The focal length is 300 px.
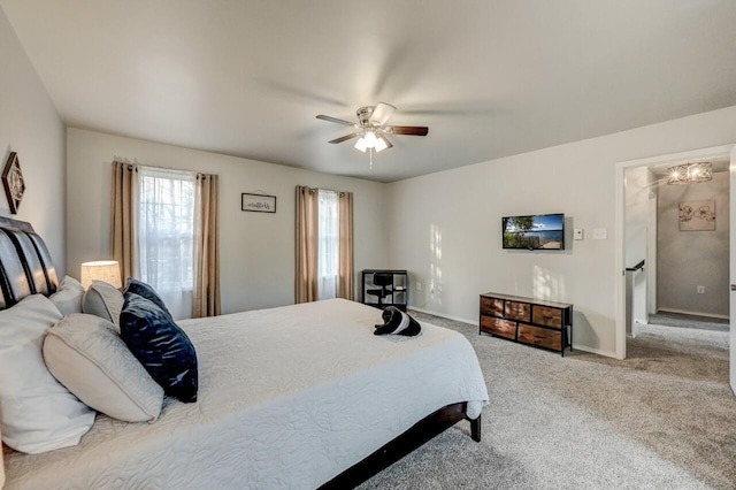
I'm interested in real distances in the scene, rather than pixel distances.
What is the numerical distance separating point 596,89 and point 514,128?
0.86 metres

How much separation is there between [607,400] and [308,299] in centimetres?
382

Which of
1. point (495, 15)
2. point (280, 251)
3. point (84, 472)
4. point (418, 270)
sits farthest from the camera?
point (418, 270)

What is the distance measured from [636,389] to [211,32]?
4.21 meters

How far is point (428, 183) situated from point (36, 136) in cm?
473

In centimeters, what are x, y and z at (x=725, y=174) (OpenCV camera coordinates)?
(591, -117, 502)

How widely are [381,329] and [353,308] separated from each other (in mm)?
859

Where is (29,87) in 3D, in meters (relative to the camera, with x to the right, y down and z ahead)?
(-2.26, -1.05, 2.02)

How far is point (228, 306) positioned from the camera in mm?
4230

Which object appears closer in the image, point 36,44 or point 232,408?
point 232,408

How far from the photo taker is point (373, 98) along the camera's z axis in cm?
251

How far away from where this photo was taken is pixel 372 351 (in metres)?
1.82

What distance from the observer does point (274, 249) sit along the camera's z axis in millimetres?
4652

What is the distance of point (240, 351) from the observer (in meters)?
1.84

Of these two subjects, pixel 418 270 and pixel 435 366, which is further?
pixel 418 270

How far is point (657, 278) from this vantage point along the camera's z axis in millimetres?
5637

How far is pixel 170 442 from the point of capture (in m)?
1.05

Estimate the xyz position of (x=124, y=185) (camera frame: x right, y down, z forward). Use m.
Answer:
(-2.77, -0.67, 3.45)

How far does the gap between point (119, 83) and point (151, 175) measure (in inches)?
61.3

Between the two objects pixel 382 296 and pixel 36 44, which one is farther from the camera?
pixel 382 296

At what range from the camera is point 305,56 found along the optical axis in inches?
78.1

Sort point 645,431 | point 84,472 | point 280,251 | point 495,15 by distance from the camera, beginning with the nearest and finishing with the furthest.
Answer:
point 84,472 < point 495,15 < point 645,431 < point 280,251

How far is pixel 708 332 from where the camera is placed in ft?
13.9
